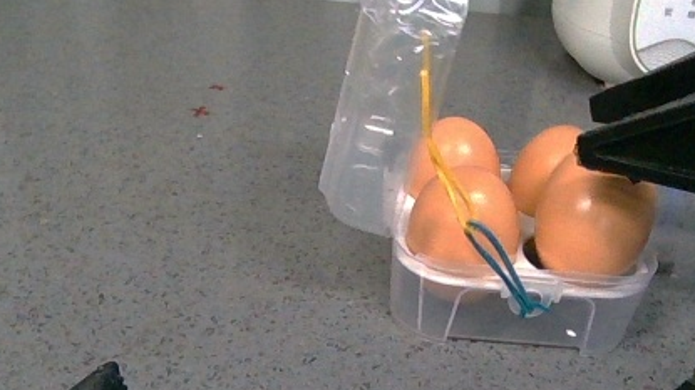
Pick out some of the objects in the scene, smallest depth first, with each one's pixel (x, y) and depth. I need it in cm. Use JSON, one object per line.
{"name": "brown egg", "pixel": [586, 221], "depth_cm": 23.6}
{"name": "brown egg", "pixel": [434, 230], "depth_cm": 24.1}
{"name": "brown egg", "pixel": [461, 141], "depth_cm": 27.3}
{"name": "brown egg", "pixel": [533, 166], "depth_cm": 28.2}

